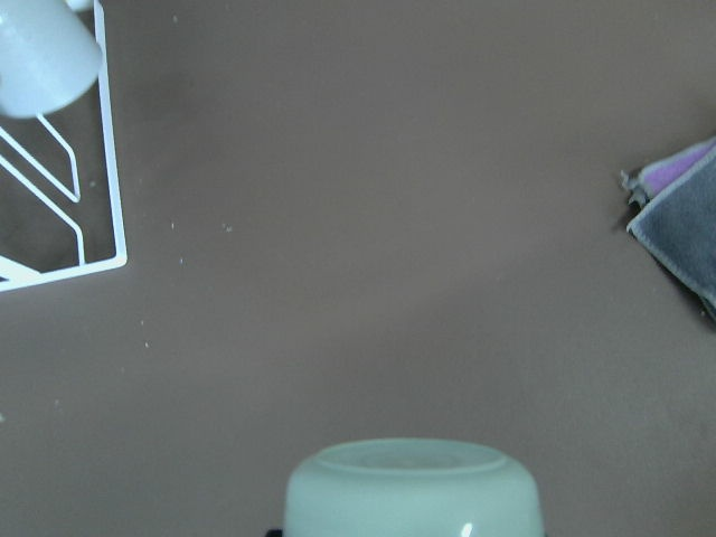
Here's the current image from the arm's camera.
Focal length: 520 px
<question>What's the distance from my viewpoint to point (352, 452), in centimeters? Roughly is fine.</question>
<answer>14 cm, roughly.</answer>
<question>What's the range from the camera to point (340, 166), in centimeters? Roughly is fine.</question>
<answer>It's 40 cm away.</answer>
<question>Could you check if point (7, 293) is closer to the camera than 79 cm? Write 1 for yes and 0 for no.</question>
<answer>1</answer>
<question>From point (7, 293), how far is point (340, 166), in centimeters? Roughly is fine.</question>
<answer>Straight line: 26 cm.</answer>
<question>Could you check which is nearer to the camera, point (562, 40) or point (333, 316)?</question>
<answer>The nearer one is point (333, 316).</answer>
